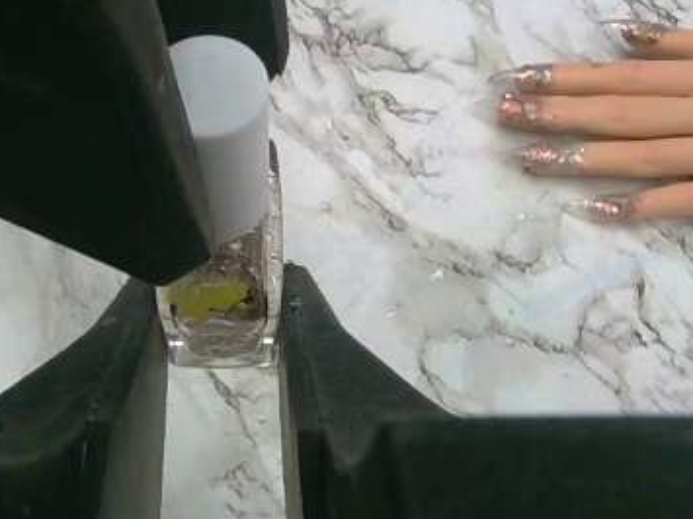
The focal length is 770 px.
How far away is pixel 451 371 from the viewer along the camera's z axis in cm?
29.3

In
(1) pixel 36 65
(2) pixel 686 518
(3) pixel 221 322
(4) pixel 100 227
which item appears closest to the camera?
(2) pixel 686 518

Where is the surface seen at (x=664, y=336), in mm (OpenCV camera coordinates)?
(120, 29, 311)

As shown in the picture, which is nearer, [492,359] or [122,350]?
[122,350]

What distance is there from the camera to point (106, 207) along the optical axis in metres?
0.084

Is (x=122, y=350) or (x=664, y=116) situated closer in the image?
(x=122, y=350)

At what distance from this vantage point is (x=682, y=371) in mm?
305

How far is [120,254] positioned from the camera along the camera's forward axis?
0.303 feet

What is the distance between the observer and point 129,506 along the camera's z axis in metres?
0.093

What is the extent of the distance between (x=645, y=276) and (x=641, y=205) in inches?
1.11

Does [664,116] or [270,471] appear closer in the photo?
[270,471]

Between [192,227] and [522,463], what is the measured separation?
2.41 inches

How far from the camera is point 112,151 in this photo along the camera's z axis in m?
0.076

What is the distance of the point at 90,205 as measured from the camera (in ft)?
0.277

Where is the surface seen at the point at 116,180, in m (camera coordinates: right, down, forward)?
(-0.025, -0.008, 0.080)

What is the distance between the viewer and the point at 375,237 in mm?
311

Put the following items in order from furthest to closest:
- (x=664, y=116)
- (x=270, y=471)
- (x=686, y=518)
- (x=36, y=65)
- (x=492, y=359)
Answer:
(x=664, y=116)
(x=492, y=359)
(x=270, y=471)
(x=36, y=65)
(x=686, y=518)

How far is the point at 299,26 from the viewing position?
13.88 inches

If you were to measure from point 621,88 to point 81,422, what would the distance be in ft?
1.004

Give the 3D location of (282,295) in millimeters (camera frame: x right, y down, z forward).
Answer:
(-11, 6, 127)

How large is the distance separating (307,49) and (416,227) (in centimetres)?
10.0

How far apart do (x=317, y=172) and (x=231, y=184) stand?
0.221 metres
